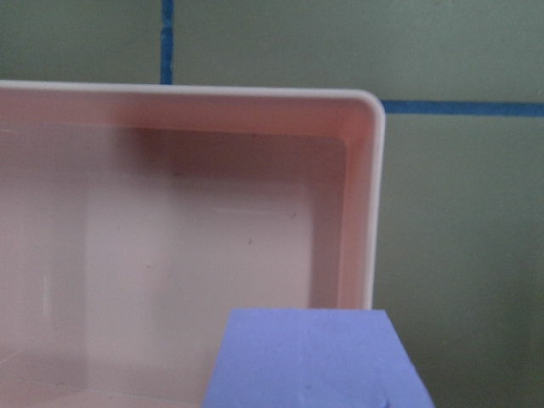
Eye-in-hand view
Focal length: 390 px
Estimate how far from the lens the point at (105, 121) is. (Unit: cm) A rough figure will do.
31 centimeters.
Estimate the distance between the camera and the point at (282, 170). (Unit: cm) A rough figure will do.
The point at (282, 170) sits about 30 centimeters away.
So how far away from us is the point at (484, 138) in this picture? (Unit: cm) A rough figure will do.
Close to 28 centimeters.
